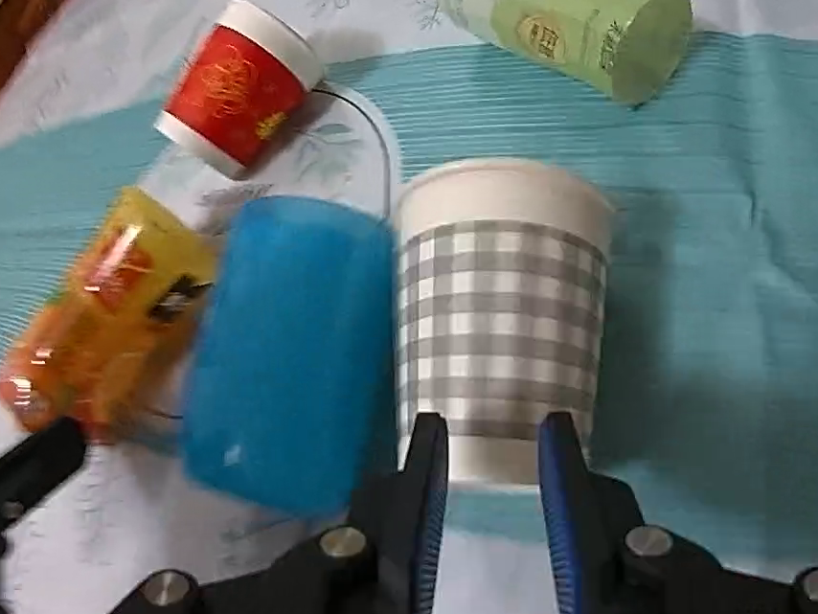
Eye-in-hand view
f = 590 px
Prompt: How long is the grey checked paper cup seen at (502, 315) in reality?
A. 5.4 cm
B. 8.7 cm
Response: B

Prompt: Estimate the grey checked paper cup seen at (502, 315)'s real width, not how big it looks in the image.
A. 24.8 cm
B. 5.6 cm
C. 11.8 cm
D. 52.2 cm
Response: B

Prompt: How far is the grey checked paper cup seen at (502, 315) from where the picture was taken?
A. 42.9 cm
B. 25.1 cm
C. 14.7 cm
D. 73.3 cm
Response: C

